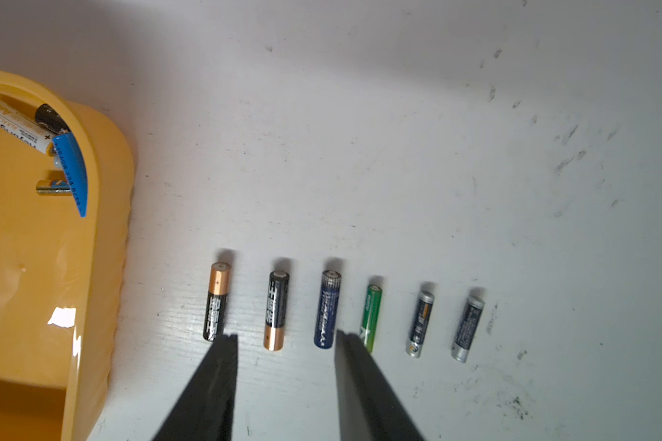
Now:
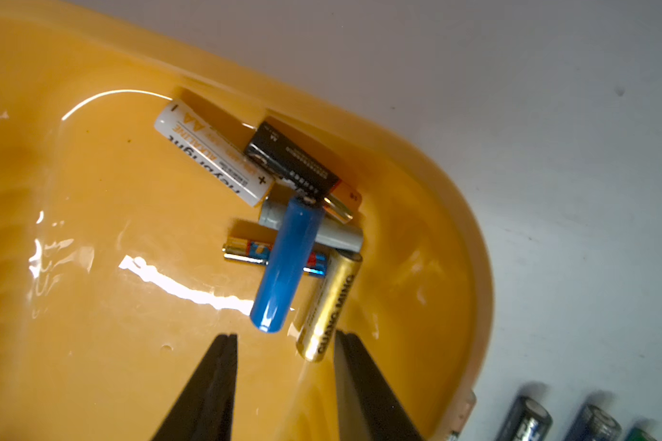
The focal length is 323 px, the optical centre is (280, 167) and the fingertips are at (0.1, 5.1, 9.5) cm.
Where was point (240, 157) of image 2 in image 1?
[33, 125]
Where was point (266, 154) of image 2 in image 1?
[45, 121]
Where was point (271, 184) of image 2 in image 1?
[53, 139]
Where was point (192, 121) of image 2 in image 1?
[3, 109]
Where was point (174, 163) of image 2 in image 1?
[3, 140]
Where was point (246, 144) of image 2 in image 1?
[35, 116]
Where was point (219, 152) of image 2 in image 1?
[19, 124]
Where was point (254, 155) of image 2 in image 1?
[41, 123]
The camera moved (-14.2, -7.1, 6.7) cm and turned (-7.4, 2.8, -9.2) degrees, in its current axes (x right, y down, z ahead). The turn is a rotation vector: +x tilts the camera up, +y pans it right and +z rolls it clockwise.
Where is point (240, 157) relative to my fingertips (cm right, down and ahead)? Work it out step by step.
Match in image 1: (33, 125)
Lens distortion: small
Corrected for the turn = (33, 125) rotated by (7.4, -2.8, 9.2) degrees = (12, 35)
Parallax in x = 12 − 240 = -228 px
Pixels from centre = 12 − 280 = -268 px
Depth = (focal length × move right − pixels from centre × move ahead) / parallax = (323 × (-14.2) − (-268) × 6.7) / (-228) = (-4586.6 − (-1795.6)) / (-228) = -2791 / (-228) = 12.2 cm
Right of the camera = (x − centre x) × depth / focal length = (240 − 280) × 12.2 / 323 = -1.5 cm
Down from the camera = (y − centre y) × depth / focal length = (157 − 167) × 12.2 / 323 = -0.4 cm
Offset = (right, down, depth) − fingertips = (-1.5, -0.4, 12.2) − (0.1, 5.1, 9.5) = (-1.6, -5.5, 2.7) cm
Between the fingers? no
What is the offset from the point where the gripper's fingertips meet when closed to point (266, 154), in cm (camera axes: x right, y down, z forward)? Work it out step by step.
Match in image 1: (45, 121)
Lens distortion: small
Corrected for the turn = (45, 121) rotated by (7.4, -2.8, 9.2) degrees = (26, 33)
Parallax in x = 26 − 266 = -240 px
Pixels from centre = 26 − 280 = -254 px
Depth = (focal length × move right − pixels from centre × move ahead) / parallax = (323 × (-14.2) − (-254) × 6.7) / (-240) = (-4586.6 − (-1701.8)) / (-240) = -2884.8 / (-240) = 12.0 cm
Right of the camera = (x − centre x) × depth / focal length = (266 − 280) × 12.0 / 323 = -0.5 cm
Down from the camera = (y − centre y) × depth / focal length = (154 − 167) × 12.0 / 323 = -0.5 cm
Offset = (right, down, depth) − fingertips = (-0.5, -0.5, 12.0) − (0.1, 5.1, 9.5) = (-0.6, -5.6, 2.5) cm
Between the fingers? no
